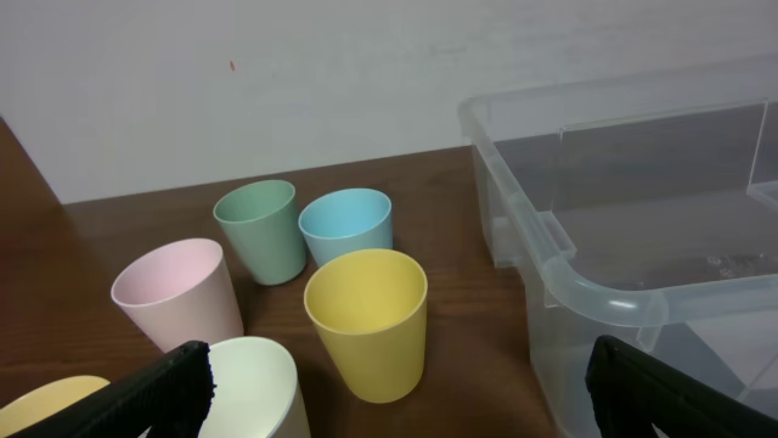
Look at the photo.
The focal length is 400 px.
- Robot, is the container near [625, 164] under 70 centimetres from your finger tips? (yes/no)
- yes
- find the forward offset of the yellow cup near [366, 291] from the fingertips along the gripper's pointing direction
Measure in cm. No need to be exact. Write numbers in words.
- sixteen centimetres
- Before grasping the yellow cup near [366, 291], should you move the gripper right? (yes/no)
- no
